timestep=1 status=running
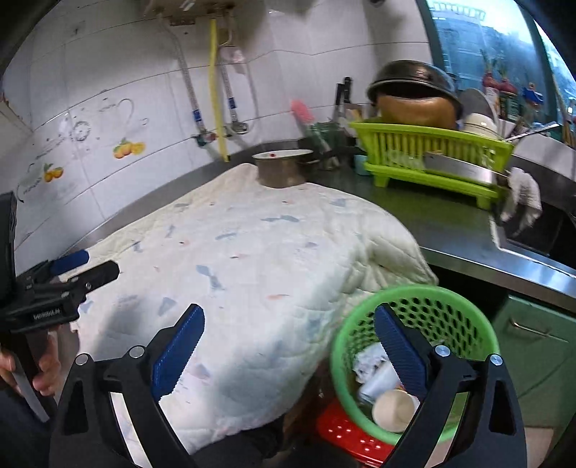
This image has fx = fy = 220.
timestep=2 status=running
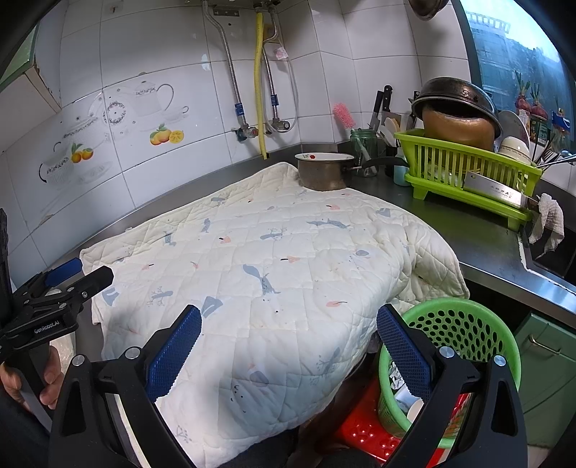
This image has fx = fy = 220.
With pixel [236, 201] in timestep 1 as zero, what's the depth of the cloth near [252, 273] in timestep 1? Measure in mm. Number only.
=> -284
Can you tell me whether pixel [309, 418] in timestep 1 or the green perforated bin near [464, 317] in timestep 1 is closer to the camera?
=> green perforated bin near [464, 317] in timestep 1
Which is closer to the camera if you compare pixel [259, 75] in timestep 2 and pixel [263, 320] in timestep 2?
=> pixel [263, 320] in timestep 2
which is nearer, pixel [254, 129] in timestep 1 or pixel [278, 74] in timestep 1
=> pixel [278, 74] in timestep 1
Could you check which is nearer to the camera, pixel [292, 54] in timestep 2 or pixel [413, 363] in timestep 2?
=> pixel [413, 363] in timestep 2
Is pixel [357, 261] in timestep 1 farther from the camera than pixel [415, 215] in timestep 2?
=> no
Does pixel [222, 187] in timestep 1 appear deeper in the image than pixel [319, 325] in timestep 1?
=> yes
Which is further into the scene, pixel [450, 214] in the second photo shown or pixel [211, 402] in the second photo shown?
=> pixel [450, 214] in the second photo shown
